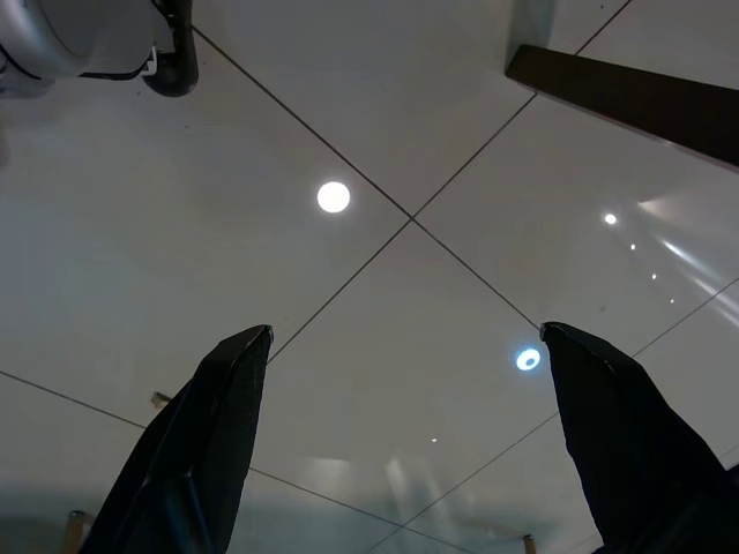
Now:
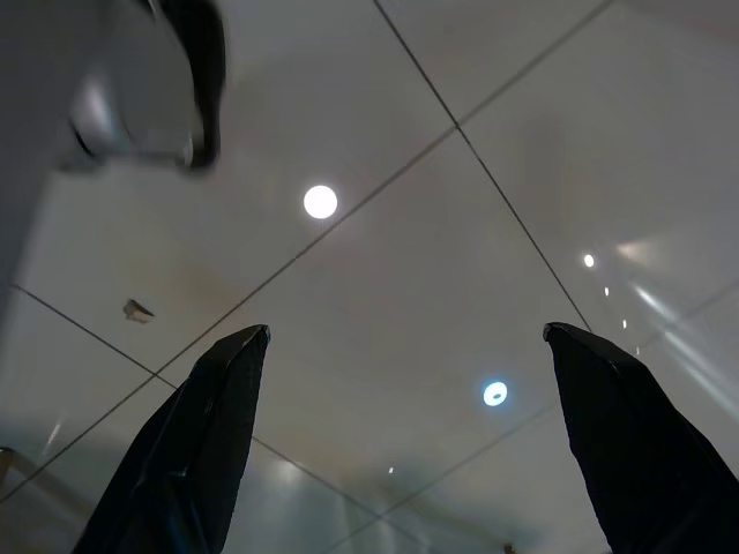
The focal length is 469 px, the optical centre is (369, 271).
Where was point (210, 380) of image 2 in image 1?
on the gripper
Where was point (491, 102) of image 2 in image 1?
[447, 182]
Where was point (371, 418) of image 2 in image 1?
[381, 451]
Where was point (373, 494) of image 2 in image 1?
[394, 509]
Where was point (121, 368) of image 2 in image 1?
hidden
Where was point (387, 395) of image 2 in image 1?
[392, 431]
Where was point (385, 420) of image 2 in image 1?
[394, 451]
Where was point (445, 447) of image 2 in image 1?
[454, 465]
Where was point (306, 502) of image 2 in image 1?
[335, 522]
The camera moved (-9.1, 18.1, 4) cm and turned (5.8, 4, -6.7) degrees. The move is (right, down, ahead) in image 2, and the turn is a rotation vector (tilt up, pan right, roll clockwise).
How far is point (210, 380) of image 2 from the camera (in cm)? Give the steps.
In image 1: it moves with the camera, so can't triangulate
Estimated depth ≈ 8.2 cm
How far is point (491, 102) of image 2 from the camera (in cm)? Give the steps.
In image 1: (447, 182)
Lens distortion: small
Corrected for the turn = (447, 182) rotated by (-5.8, -4, 6.7) degrees = (420, 238)
Parallax in y = 238 - 102 = 136 px
Pixels from centre = 238 - 271 = -33 px
Depth = (focal length * move down - pixels from centre * move ahead) / parallax = (469 * 18.1 - (-33) * 4) / 136 = (8488.9 - (-132)) / 136 = 8620.9 / 136 = 63.4 cm
